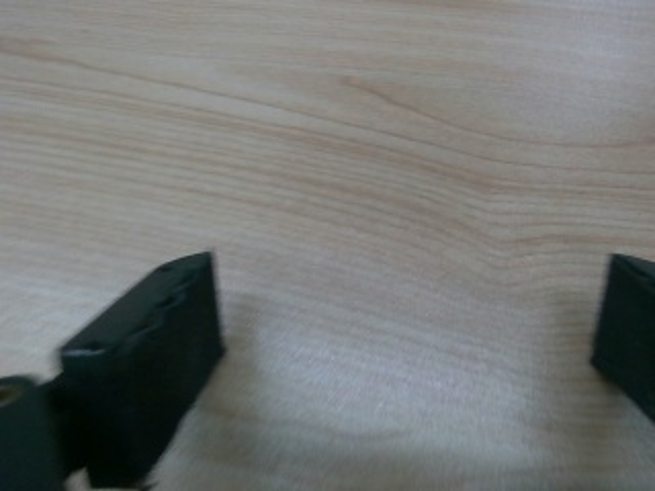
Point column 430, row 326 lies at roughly 4 in from the camera.
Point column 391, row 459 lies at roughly 4 in from the camera.
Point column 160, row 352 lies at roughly 3 in from the camera.
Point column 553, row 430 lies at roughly 3 in from the camera.
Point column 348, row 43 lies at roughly 6 in from the camera.
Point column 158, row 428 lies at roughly 3 in from the camera.
